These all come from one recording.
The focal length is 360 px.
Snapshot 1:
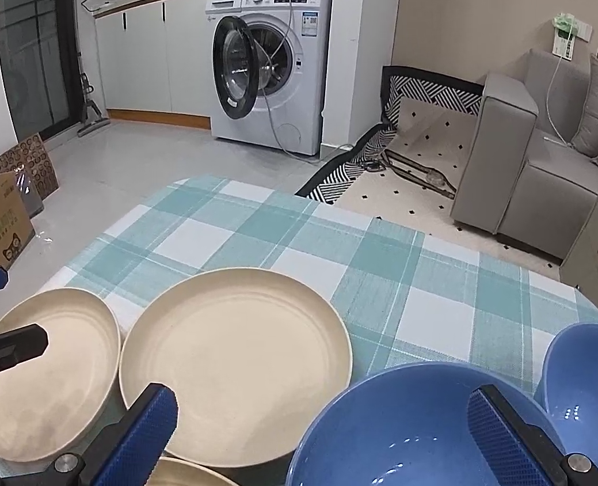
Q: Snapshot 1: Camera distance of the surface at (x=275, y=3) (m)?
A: 1.234 metres, roughly.
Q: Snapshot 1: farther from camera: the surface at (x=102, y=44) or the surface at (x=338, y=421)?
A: The more distant is the surface at (x=102, y=44).
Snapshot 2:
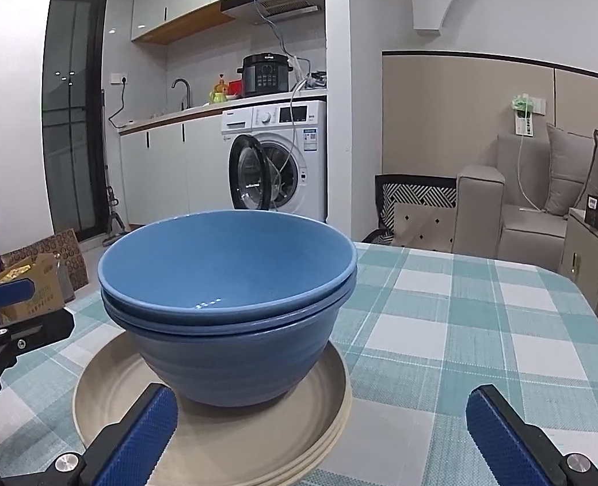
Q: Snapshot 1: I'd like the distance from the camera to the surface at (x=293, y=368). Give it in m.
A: The surface at (x=293, y=368) sits about 0.285 metres away.
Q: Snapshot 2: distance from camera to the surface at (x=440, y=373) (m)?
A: Somewhere near 0.270 metres.
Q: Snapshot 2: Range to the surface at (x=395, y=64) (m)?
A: It's 1.896 metres away.
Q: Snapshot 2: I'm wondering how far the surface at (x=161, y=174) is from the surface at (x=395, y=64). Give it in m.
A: Straight line: 1.727 metres.
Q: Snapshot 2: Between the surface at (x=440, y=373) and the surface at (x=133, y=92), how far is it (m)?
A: I'd say 3.068 metres.
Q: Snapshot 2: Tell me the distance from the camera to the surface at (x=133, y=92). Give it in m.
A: 2.542 metres or so.
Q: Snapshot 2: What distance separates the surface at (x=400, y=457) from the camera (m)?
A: Around 0.188 metres.
